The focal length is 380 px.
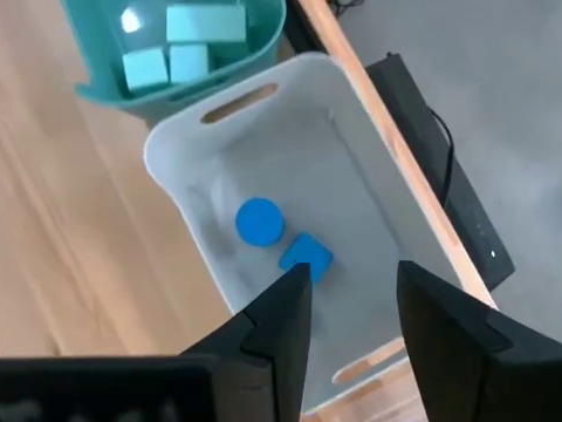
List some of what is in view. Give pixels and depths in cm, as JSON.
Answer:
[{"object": "white bin", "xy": [290, 152], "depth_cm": 32.1}]

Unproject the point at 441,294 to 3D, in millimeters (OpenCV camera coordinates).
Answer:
(35, 18, 79)

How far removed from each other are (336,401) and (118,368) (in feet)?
0.990

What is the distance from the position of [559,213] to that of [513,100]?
1.298 feet

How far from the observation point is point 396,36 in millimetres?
1207

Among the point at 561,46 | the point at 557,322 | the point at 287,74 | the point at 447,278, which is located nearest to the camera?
the point at 447,278

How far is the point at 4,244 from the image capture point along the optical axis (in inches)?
12.80

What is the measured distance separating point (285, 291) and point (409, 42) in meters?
1.323

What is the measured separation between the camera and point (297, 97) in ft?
0.957

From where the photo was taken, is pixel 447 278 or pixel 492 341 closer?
pixel 492 341

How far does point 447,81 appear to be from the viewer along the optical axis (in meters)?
1.180

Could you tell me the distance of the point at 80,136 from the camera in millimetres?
333

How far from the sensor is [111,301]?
1.038 feet

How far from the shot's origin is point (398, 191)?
25.7cm

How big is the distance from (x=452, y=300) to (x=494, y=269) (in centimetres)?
102.2

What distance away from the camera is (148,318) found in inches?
12.35

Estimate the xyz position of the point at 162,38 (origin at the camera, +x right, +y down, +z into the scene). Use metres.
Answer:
(-0.101, -0.149, 0.338)

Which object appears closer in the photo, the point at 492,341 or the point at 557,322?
the point at 492,341
